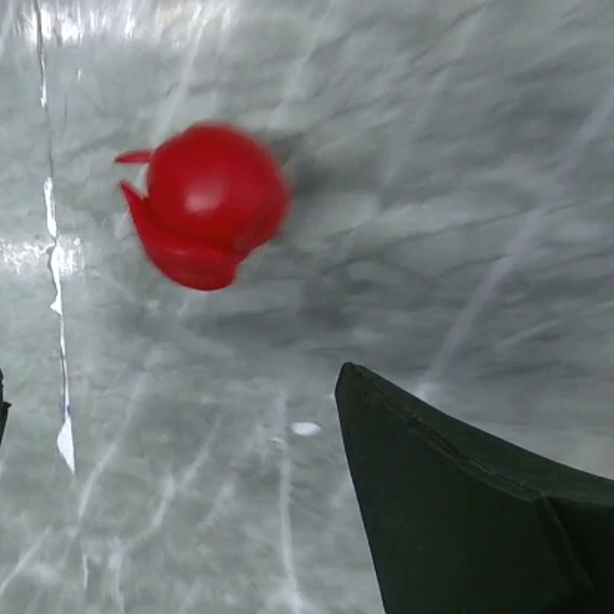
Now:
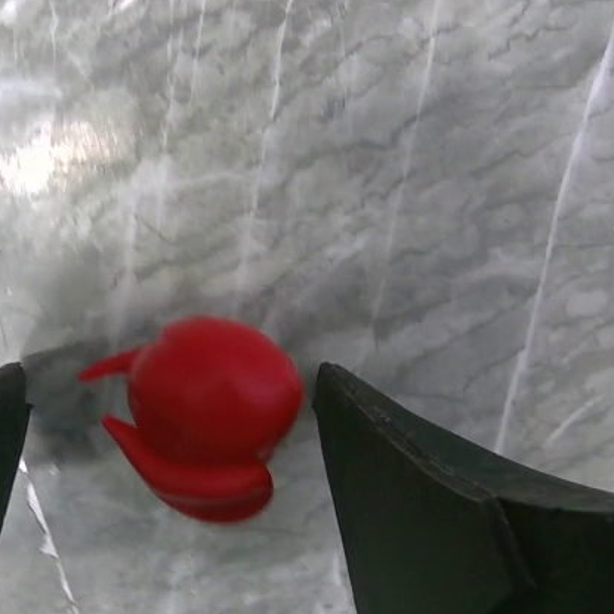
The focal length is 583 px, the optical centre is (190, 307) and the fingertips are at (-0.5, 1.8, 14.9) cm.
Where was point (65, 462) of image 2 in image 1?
[88, 237]
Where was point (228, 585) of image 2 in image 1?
[191, 382]
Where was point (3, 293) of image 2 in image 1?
[74, 75]
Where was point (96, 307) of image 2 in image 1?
[148, 109]
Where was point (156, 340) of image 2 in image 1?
[180, 132]
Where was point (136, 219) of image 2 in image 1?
[202, 38]
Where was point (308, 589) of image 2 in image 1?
[254, 406]
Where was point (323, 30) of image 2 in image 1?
out of view
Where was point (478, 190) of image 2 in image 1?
[517, 94]
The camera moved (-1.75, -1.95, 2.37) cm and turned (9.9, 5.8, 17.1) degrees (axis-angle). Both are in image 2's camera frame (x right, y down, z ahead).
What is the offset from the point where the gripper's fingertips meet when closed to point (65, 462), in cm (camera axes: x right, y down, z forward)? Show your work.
Match in image 1: (88, 237)
Lens distortion: small
Corrected for the turn = (88, 237) rotated by (-9.9, -5.8, -17.1) degrees = (25, 379)
Shift in y = 379 - 462 = -83 px
Pixels from centre = 379 - 307 = 72 px
Depth = (focal length * move down - pixels from centre * move ahead) / shift = (583 * (-1.95) - 72 * 2.37) / (-83) = (-1136.85 - 170.64) / (-83) = -1307.49 / (-83) = 15.8 cm
Right of the camera = (x - centre x) * depth / focal length = (65 - 190) * 15.8 / 583 = -3.4 cm
Down from the camera = (y - centre y) * depth / focal length = (462 - 307) * 15.8 / 583 = 4.2 cm
Offset = (right, down, depth) - fingertips = (-3.4, 4.2, 15.8) - (-0.5, 1.8, 14.9) = (-2.9, 2.4, 0.9) cm
Between the fingers? no
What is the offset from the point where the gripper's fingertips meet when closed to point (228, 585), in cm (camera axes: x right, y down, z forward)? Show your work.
Match in image 1: (191, 382)
Lens distortion: small
Corrected for the turn = (191, 382) rotated by (-9.9, -5.8, -17.1) degrees = (170, 492)
Shift in y = 492 - 585 = -93 px
Pixels from centre = 492 - 307 = 185 px
Depth = (focal length * move down - pixels from centre * move ahead) / shift = (583 * (-1.95) - 185 * 2.37) / (-93) = (-1136.85 - 438.45) / (-93) = -1575.3 / (-93) = 16.9 cm
Right of the camera = (x - centre x) * depth / focal length = (228 - 190) * 16.9 / 583 = 1.1 cm
Down from the camera = (y - centre y) * depth / focal length = (585 - 307) * 16.9 / 583 = 8.1 cm
Offset = (right, down, depth) - fingertips = (1.1, 8.1, 16.9) - (-0.5, 1.8, 14.9) = (1.6, 6.3, 2.0) cm
Between the fingers? no
